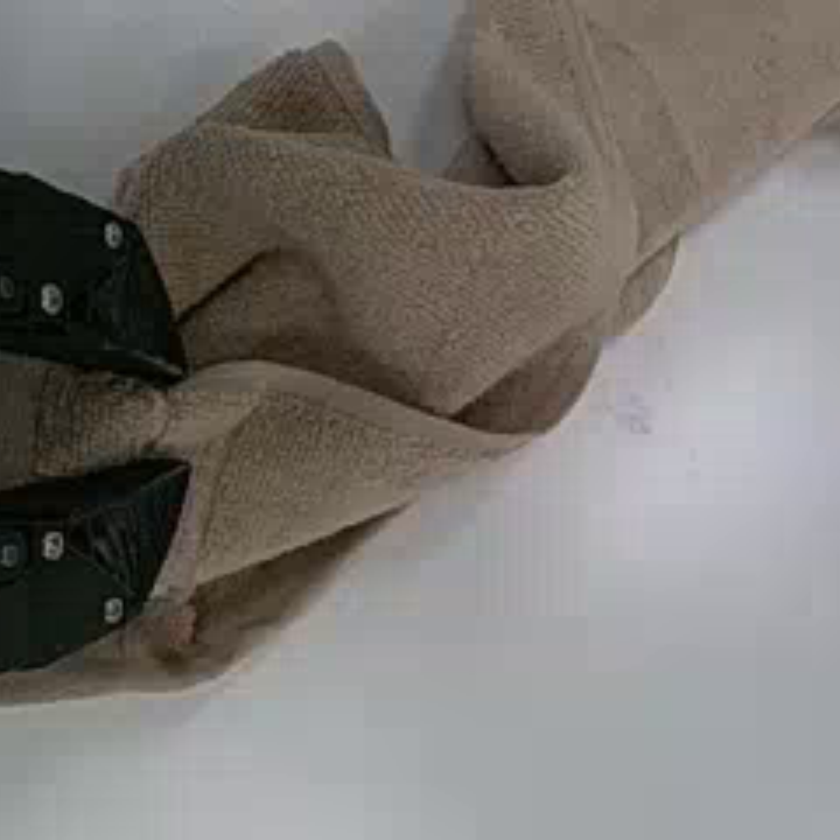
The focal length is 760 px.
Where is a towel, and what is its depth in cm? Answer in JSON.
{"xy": [404, 302], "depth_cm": 21.8}
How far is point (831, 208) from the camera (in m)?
0.395
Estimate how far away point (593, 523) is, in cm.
32.5
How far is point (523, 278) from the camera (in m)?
0.219
